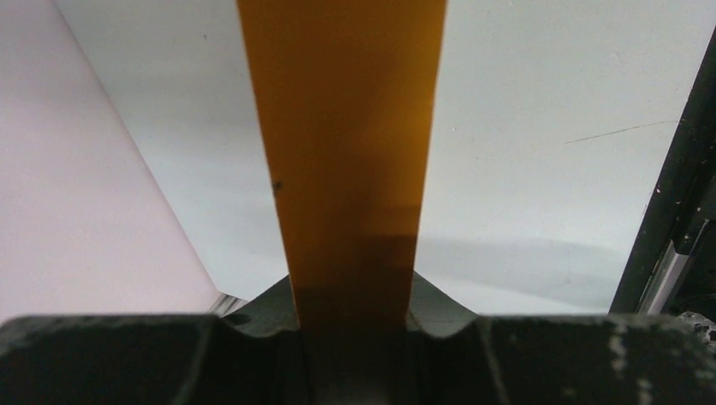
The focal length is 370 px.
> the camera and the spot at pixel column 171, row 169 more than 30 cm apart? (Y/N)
Y
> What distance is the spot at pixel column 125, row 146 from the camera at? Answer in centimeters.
60.1
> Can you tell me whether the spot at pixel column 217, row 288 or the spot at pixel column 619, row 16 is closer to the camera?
spot at pixel column 619, row 16
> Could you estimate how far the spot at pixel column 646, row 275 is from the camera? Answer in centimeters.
36.5
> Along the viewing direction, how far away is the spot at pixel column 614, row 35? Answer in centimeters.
26.4
